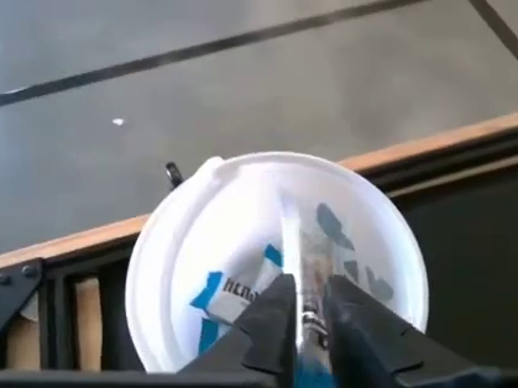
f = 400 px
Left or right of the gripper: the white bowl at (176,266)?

left

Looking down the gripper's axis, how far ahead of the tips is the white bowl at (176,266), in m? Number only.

0.121

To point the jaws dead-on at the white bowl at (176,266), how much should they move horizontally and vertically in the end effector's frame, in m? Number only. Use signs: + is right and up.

[-0.071, -0.050]

